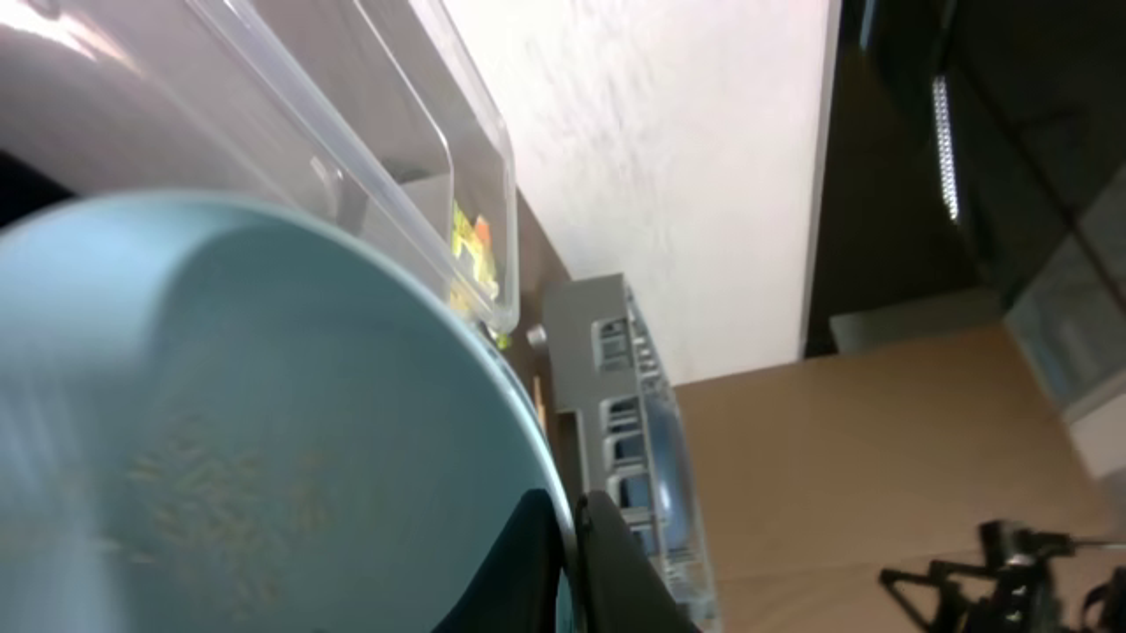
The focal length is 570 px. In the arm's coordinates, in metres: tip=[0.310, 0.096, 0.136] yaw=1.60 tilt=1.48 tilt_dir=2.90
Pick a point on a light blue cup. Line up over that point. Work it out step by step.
Light blue cup: pixel (275, 456)
Going straight down, the gripper lands at: (64, 591)
Offset right in the image ≈ 0.009 m
Offset up in the image ≈ 0.032 m
Image right, in the arm's axes = (cos(yaw), sin(yaw)) = (cos(1.60), sin(1.60)) = (-0.029, 1.000)
Image up, in the arm's axes = (-sin(yaw), cos(yaw)) = (-1.000, -0.029)
Move = offset right · image right + offset up · image up = 0.009 · (-0.029, 1.000) + 0.032 · (-1.000, -0.029) = (-0.032, 0.008) m
Target = tip + move = (0.310, 0.096) + (-0.032, 0.008) = (0.278, 0.104) m
Distance to move = √((-0.032)² + 0.008²) = 0.033 m
Lined up before the move (within 0.02 m)? 0.033 ≥ 0.02, so no
